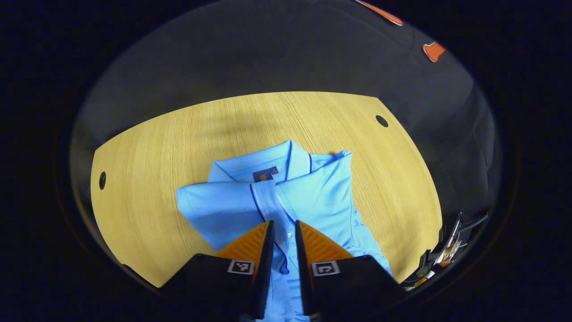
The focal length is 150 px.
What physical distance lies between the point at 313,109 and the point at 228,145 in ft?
0.75

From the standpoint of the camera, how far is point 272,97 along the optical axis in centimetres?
33.4

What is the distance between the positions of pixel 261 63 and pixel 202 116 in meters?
0.19

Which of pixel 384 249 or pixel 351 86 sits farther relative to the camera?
pixel 351 86

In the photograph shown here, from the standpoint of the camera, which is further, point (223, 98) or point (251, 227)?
point (223, 98)

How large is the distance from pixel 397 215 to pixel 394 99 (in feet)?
1.90

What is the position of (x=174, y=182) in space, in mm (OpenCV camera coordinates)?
(-193, 37, 194)

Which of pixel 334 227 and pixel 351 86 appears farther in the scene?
pixel 351 86

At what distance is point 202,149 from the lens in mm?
235

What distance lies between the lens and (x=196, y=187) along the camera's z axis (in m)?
0.17

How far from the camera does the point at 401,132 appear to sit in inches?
15.43

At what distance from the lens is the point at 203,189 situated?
175 millimetres

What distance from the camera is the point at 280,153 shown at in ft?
0.79

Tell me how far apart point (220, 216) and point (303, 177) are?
0.14 m

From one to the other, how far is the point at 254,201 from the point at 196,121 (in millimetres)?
242

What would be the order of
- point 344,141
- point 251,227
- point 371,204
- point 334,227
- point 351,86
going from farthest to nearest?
point 351,86 > point 344,141 > point 371,204 > point 334,227 > point 251,227

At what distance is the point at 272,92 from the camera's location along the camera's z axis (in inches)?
13.38

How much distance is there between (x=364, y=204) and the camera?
0.23m

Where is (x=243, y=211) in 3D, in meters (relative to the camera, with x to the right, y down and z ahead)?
(-0.055, 0.073, 0.176)

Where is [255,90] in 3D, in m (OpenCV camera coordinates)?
(-0.075, -0.212, 0.313)

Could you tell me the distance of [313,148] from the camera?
0.900 feet

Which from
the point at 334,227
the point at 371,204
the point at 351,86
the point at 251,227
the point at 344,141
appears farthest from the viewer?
the point at 351,86

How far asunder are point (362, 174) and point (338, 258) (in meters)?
0.23
